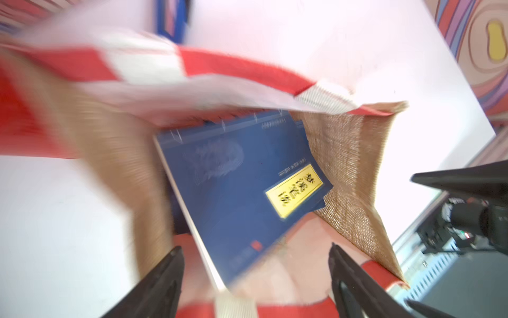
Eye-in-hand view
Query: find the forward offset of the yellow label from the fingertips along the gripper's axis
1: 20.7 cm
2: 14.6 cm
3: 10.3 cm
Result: 3
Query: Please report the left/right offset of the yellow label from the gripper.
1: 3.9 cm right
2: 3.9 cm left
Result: 1
